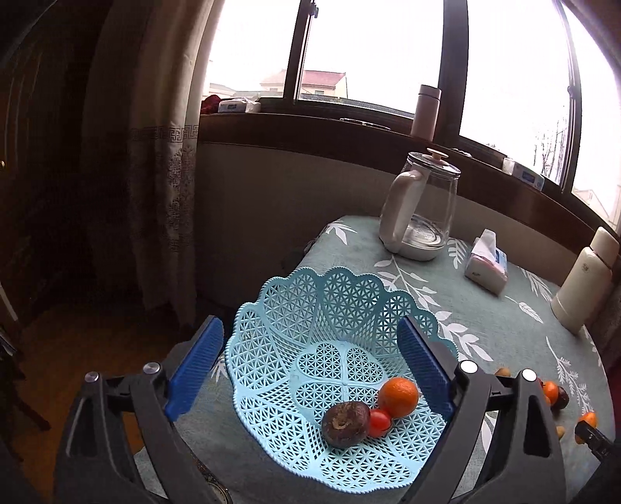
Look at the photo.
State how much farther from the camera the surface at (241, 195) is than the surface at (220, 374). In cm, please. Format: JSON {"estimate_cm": 60.0}
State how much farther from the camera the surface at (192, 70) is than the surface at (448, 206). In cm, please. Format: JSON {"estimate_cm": 14.3}
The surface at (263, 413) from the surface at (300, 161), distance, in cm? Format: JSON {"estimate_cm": 65.8}
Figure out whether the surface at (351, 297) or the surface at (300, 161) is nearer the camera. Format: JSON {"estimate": "surface at (351, 297)"}
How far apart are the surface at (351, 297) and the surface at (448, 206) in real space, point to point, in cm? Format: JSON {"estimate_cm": 29.4}
